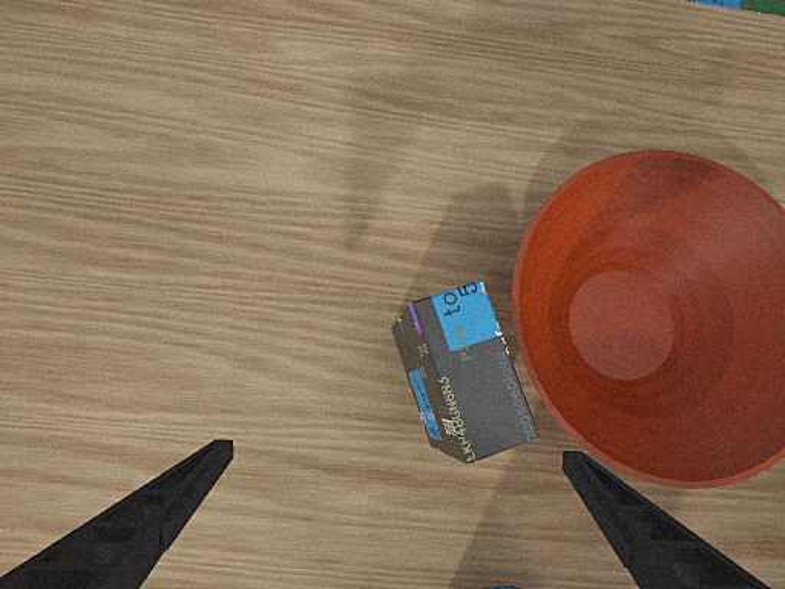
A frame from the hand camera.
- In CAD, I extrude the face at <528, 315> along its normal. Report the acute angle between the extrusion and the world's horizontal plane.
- 41°
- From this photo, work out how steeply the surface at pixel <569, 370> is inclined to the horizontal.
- 47°
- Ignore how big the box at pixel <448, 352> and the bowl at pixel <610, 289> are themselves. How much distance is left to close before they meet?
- 1.1 cm
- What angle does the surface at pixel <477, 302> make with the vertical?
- 90°
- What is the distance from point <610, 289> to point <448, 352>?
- 11.3 cm
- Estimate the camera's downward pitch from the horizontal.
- 77°
